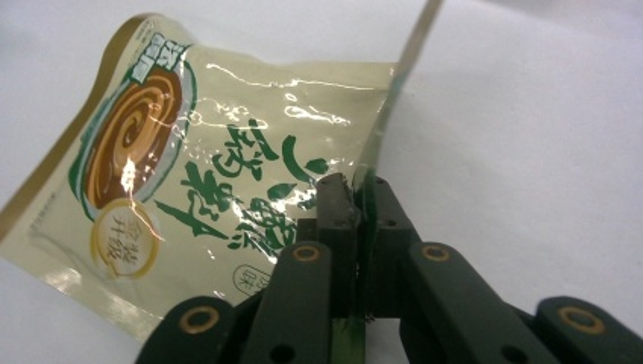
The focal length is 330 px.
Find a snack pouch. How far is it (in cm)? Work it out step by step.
Position in the image: (213, 132)
Edge pixels: (108, 318), (260, 61)
Size in the image = √((260 − 108)² + (318 − 61)²) = 299 px
True size ≈ 11.3 cm
Depth = focal length × true size ÷ size in the image = 330 × 11.3 ÷ 299 = 12.5 cm
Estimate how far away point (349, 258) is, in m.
0.08
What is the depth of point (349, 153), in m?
0.12
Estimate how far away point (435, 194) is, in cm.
11.8
